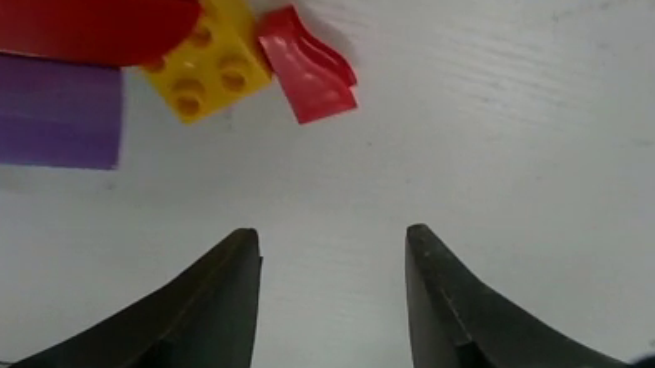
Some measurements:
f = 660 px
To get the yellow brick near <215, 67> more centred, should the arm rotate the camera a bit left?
Yes.
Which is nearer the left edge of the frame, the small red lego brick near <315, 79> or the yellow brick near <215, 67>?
The yellow brick.
